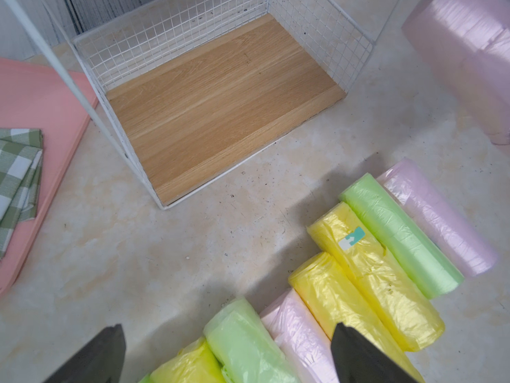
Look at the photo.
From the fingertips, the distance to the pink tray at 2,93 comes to 44.8 centimeters.
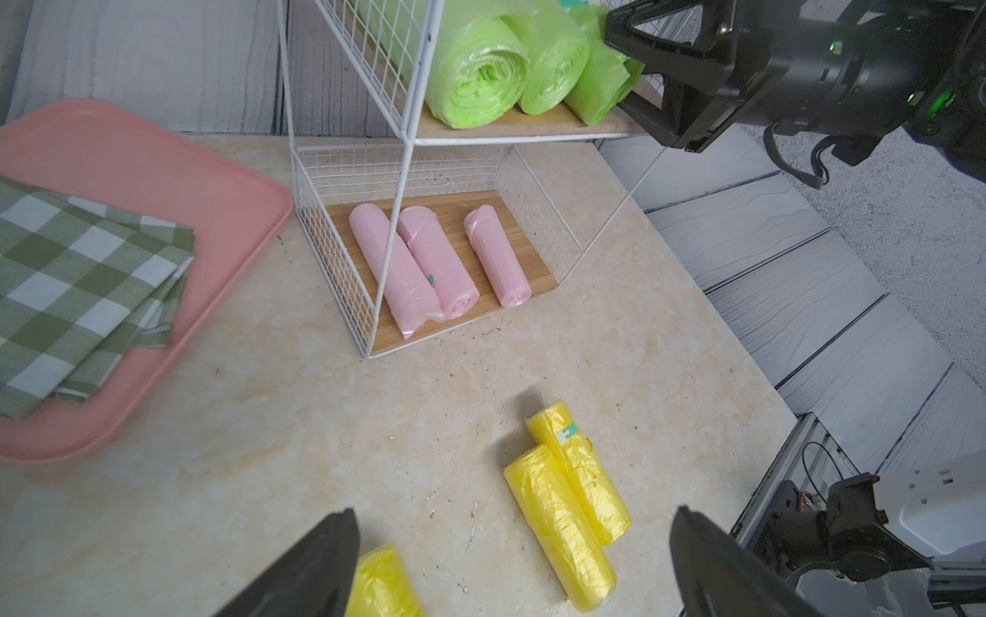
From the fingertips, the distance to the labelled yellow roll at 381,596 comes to 20.8 centimeters.
